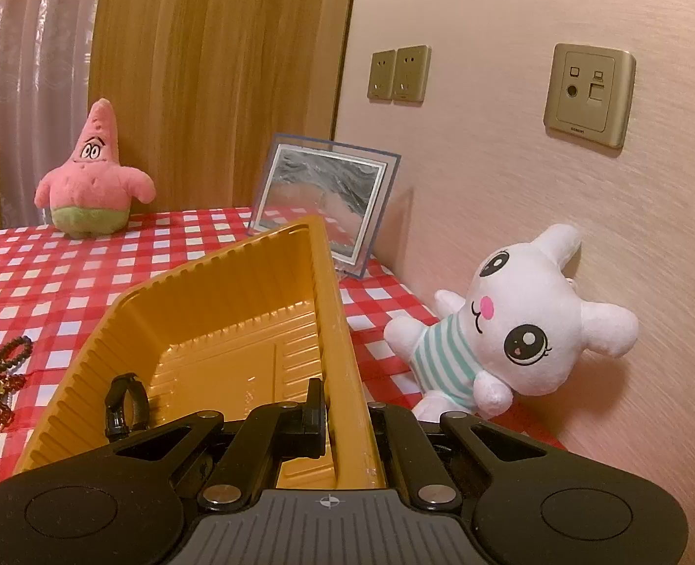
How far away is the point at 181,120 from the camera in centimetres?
58.6

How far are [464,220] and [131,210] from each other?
0.583m

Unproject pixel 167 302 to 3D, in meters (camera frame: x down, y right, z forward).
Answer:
(0.016, -0.145, 0.272)

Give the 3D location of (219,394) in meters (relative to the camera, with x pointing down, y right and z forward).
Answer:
(0.071, -0.082, 0.216)

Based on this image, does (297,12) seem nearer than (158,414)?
No

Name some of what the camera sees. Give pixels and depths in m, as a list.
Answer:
- white bunny plush (512, 325): 0.217 m

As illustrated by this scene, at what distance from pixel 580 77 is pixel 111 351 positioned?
1.395 feet

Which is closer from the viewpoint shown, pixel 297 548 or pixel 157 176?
pixel 297 548

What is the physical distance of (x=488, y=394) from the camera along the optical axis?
228 mm

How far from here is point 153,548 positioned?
37mm

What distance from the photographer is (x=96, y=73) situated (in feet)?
1.540

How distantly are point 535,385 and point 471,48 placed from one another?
359 mm

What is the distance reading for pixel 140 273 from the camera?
1.421 feet

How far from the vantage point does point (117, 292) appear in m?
0.386

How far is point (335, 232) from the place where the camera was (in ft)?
1.617

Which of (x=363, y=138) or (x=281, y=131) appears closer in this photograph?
(x=363, y=138)

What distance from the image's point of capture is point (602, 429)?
0.752 feet

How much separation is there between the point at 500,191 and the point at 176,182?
0.576 meters
